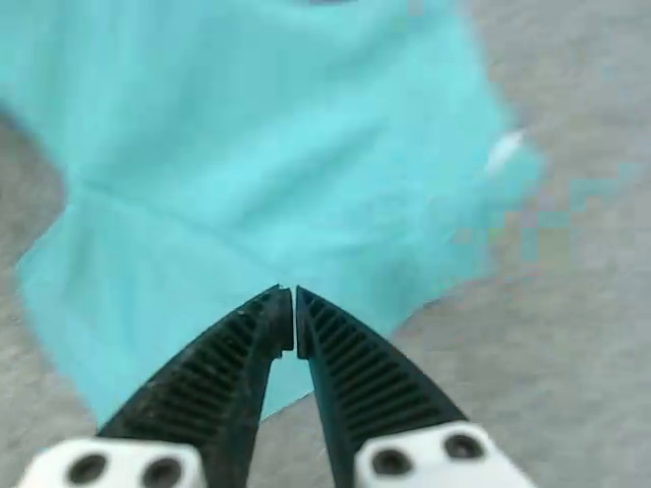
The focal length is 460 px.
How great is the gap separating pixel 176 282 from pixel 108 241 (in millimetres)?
31

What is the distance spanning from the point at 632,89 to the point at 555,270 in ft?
0.311

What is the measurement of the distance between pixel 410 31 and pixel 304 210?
8.7 centimetres

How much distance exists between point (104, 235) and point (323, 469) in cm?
15.3

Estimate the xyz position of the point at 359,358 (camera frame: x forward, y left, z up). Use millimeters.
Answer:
(100, -9, -26)

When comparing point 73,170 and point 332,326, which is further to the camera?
point 73,170

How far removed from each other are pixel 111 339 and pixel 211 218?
0.215 feet

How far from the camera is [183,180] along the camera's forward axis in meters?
0.186

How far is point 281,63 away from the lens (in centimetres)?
18.5

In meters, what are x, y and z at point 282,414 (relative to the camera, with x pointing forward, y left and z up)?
(0.220, 0.018, -0.084)

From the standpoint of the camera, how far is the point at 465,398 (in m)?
0.242

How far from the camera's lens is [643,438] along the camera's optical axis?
0.281 meters

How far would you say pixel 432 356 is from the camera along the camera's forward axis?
0.761 ft

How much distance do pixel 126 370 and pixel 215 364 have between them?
0.122 meters

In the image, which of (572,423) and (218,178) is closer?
(218,178)

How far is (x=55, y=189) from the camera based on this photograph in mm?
177

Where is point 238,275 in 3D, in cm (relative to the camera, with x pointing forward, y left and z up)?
(20.0, 3.5, -1.6)

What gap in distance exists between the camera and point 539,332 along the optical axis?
0.802ft

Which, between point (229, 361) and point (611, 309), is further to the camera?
point (611, 309)

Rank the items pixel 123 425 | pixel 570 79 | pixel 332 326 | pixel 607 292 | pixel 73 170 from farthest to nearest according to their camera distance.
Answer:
1. pixel 607 292
2. pixel 570 79
3. pixel 73 170
4. pixel 332 326
5. pixel 123 425

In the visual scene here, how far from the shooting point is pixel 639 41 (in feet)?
0.716

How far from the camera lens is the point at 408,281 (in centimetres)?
22.0

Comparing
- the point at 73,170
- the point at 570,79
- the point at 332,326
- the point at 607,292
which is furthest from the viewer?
the point at 607,292
